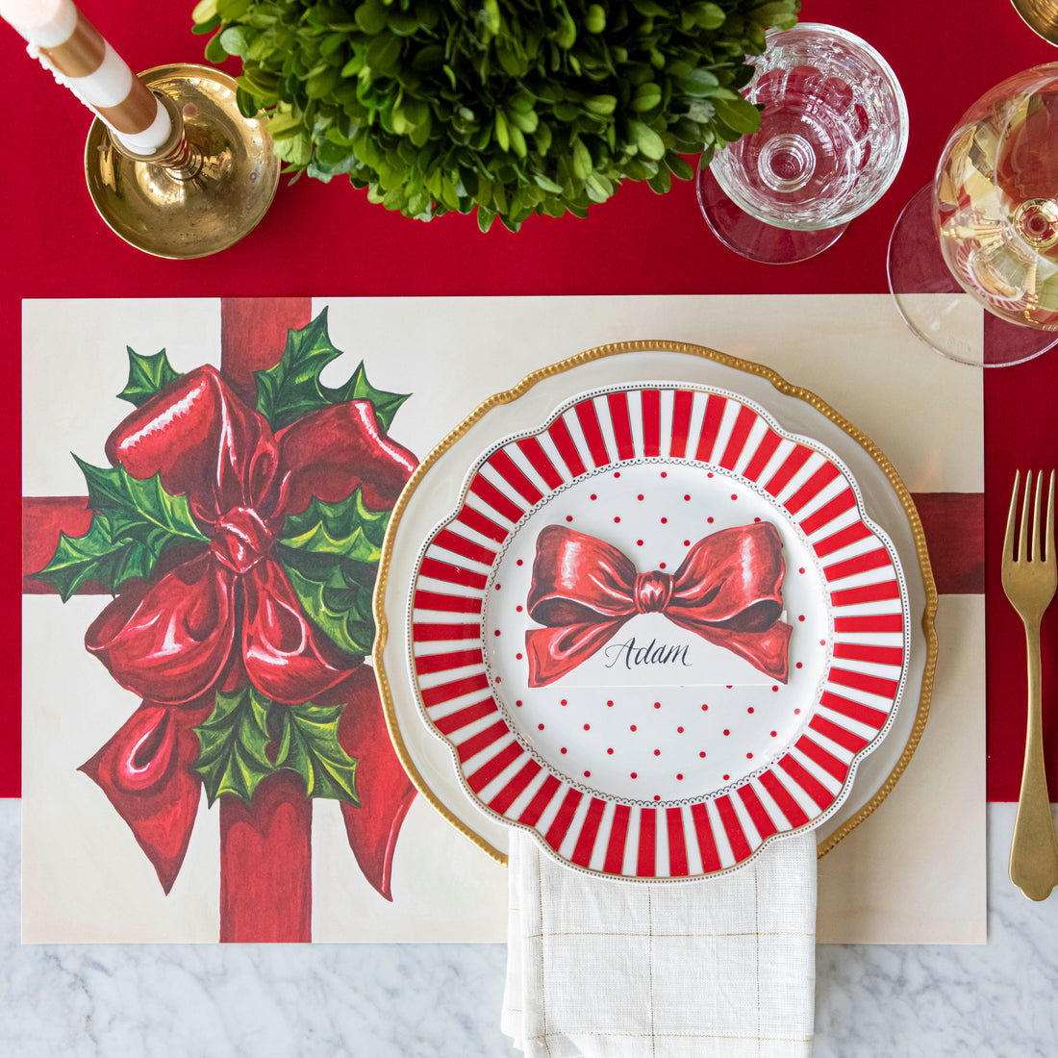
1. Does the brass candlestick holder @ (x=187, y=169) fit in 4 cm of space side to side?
No.
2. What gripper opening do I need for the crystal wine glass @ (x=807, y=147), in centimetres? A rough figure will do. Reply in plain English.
Around 7 cm, I'd say.
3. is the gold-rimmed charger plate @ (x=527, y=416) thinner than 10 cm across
No.
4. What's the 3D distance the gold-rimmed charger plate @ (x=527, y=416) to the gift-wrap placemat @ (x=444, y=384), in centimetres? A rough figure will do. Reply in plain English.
They're about 5 cm apart.
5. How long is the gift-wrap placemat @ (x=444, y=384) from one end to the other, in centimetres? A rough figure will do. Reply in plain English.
I'd put the gift-wrap placemat @ (x=444, y=384) at 44 cm.
